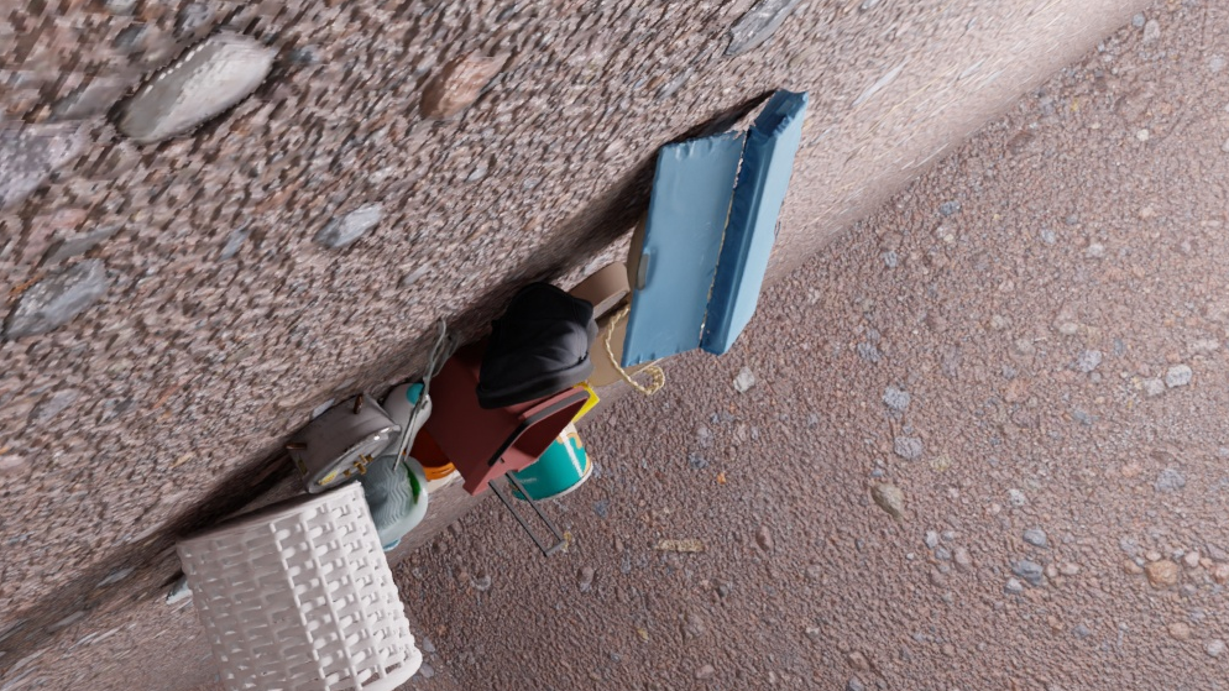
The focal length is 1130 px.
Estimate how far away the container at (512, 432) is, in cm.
114.6
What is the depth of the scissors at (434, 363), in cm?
100.3
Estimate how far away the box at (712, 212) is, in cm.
98.6
